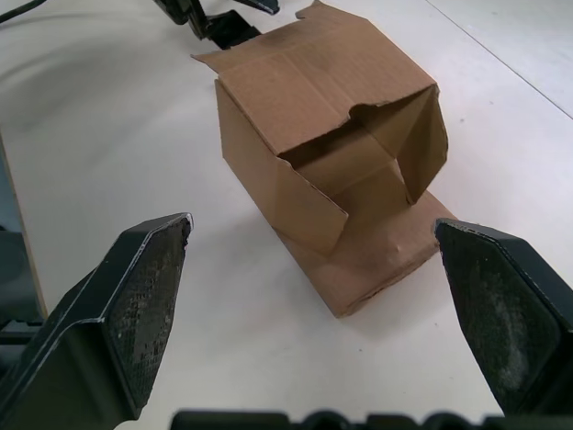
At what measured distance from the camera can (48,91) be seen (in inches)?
10.28

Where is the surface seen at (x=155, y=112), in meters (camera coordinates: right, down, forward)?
(-0.095, -0.074, 0.257)

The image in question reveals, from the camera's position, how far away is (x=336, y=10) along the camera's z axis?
0.217 meters

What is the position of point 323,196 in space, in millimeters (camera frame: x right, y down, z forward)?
(16, -8, 159)

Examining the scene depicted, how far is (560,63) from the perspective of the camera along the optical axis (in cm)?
29.6

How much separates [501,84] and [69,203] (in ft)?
1.080

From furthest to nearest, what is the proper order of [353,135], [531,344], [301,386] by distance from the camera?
1. [353,135]
2. [301,386]
3. [531,344]

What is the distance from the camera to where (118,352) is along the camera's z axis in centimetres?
6.1

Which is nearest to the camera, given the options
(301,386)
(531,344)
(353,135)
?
(531,344)

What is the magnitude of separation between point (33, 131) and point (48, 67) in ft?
0.215

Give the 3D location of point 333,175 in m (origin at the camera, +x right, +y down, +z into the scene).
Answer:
(0.029, -0.024, 0.222)

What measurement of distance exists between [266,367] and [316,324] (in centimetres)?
3.2

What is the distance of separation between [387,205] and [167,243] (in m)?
0.158

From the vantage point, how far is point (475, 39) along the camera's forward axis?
313 millimetres

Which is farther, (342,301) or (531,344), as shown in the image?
(342,301)

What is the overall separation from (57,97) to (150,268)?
25.3cm

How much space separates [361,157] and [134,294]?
18.8 centimetres

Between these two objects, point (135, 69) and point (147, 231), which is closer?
point (147, 231)

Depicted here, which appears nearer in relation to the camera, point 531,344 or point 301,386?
point 531,344

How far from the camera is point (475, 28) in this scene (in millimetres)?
321

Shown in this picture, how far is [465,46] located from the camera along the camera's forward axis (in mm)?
308

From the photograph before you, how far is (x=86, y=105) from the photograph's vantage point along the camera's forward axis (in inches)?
10.12

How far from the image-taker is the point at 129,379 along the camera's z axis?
0.064 metres
